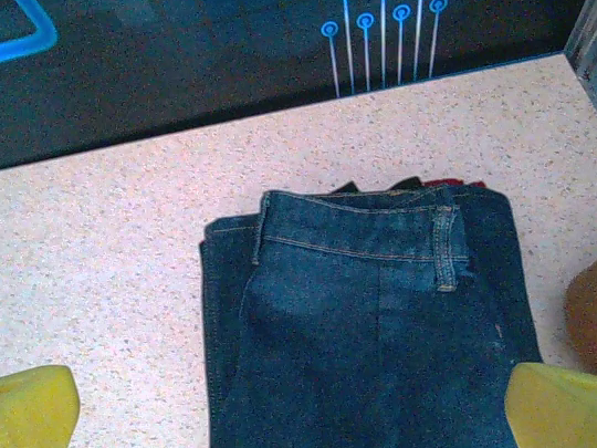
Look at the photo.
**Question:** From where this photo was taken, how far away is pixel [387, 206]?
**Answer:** The distance from the camera to pixel [387, 206] comes out to 346 mm.

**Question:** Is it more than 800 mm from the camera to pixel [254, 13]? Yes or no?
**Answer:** No.

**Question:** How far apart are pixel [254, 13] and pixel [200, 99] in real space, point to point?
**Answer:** The actual distance between pixel [254, 13] and pixel [200, 99] is close to 125 mm.

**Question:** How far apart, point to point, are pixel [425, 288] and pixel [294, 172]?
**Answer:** A straight line from pixel [425, 288] to pixel [294, 172] would be 211 mm long.

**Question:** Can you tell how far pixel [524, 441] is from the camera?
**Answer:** The depth of pixel [524, 441] is 89 mm.

